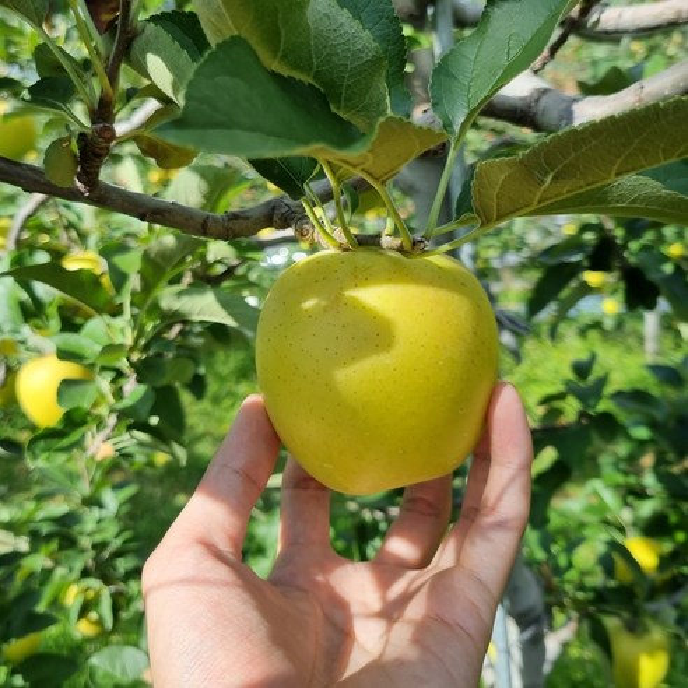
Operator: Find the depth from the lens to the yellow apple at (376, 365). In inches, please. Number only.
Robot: 16.9
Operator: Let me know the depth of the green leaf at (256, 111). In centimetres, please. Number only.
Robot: 33.4
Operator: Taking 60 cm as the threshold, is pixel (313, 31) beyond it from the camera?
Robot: no
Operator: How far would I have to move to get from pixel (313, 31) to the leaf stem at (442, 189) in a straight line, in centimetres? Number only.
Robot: 8.5
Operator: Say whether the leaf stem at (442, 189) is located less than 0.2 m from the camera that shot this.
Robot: no
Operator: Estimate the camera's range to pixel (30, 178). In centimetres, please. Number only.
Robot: 45.6
